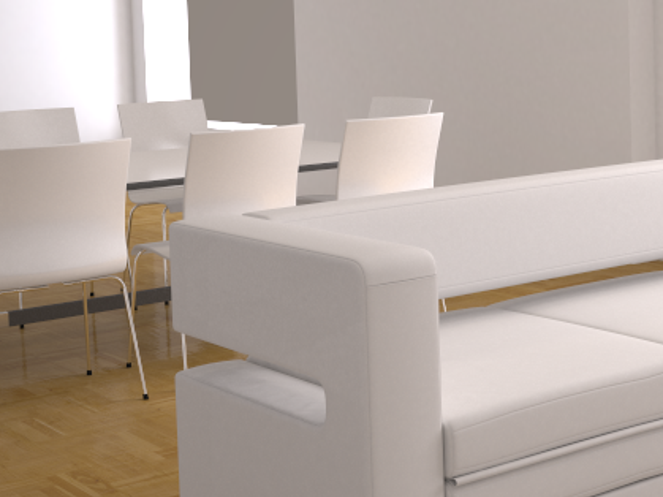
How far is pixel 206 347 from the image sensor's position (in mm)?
5828

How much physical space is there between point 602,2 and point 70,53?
5.61 meters

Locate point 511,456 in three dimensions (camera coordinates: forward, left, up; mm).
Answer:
(2903, -370, -423)

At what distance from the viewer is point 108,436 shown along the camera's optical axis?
4651mm

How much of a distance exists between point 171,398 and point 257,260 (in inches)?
86.3

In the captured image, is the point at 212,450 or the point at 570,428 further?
the point at 212,450

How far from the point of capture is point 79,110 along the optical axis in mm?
11633

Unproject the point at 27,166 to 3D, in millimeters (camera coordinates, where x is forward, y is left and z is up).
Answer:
(4678, 988, 271)

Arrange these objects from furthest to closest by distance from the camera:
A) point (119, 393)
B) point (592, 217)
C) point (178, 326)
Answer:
point (119, 393) > point (592, 217) > point (178, 326)

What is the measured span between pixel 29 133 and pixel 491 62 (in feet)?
8.80

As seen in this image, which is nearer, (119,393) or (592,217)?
(592,217)

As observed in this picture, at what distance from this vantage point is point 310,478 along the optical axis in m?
2.90

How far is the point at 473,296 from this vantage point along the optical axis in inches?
260

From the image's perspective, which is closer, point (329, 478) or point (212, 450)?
point (329, 478)

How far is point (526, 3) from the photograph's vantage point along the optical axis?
7.68 metres

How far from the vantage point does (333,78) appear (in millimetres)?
9369

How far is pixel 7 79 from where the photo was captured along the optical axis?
444 inches

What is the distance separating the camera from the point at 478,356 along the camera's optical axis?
324 cm

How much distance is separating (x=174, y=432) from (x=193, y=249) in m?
1.56

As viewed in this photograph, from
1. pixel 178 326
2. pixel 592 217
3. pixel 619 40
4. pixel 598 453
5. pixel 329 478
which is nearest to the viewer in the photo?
pixel 329 478

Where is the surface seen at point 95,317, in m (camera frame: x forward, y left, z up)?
(6.53, 1.06, -0.30)

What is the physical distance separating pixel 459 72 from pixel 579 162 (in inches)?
44.2

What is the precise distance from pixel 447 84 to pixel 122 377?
11.8ft
